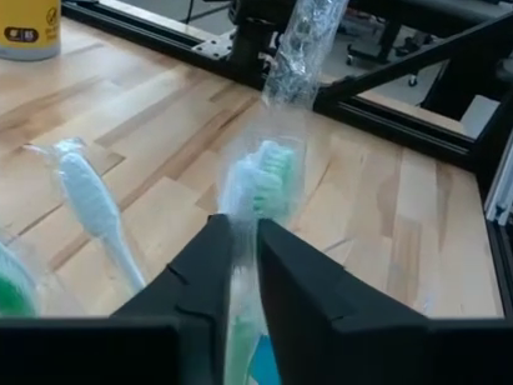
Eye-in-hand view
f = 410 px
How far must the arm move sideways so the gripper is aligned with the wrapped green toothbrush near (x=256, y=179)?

Around 5 millimetres right.

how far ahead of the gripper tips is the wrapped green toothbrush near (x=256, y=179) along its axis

21 millimetres.

